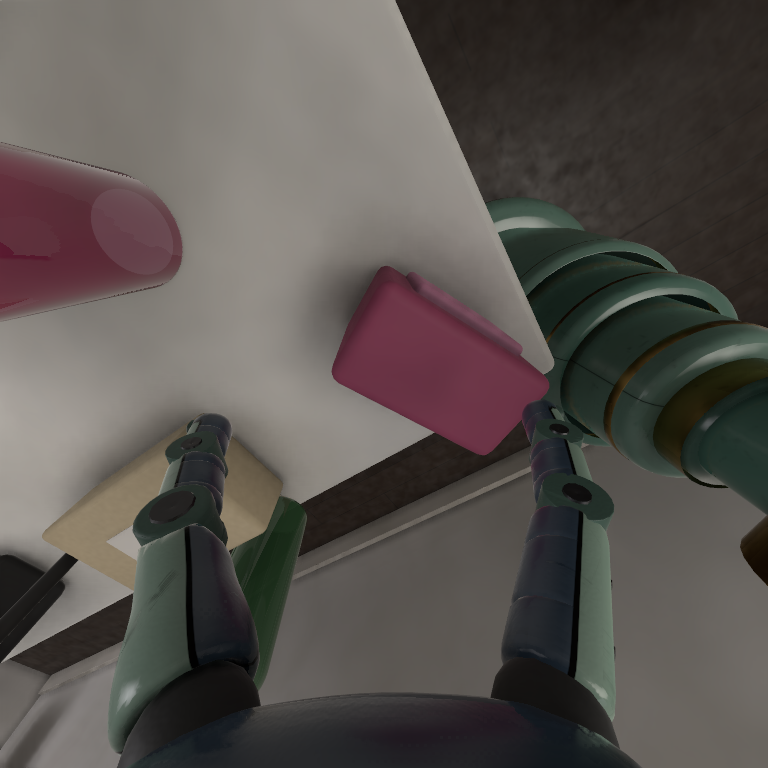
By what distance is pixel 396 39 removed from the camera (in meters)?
0.140

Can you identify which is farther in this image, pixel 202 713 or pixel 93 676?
pixel 93 676

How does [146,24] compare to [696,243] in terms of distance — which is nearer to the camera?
[146,24]

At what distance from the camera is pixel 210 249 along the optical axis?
17.8cm

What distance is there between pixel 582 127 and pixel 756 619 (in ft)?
3.701

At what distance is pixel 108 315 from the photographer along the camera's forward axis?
0.637 feet

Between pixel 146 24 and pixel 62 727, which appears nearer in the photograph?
pixel 146 24

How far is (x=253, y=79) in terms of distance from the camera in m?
0.145

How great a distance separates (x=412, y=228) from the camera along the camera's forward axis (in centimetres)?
17.4

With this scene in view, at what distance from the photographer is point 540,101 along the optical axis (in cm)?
71.6

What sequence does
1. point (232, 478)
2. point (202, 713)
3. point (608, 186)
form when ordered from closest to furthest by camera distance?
1. point (202, 713)
2. point (232, 478)
3. point (608, 186)

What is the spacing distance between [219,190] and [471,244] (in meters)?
0.146

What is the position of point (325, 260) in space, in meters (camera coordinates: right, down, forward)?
(-0.035, -0.075, 0.181)

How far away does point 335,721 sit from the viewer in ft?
0.086

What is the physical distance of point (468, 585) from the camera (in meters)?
0.929

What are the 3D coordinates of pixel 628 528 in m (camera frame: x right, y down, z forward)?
(0.662, 0.391, 0.808)

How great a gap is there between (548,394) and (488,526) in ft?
2.717

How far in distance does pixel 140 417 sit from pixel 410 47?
285 mm

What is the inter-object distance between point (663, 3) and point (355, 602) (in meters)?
1.843

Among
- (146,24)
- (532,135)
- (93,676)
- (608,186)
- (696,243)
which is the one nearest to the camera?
(146,24)

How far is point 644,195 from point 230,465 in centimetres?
115.1

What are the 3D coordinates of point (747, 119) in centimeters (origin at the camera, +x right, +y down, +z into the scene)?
(89.5, -65.1, 73.5)

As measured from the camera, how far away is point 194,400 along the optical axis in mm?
222
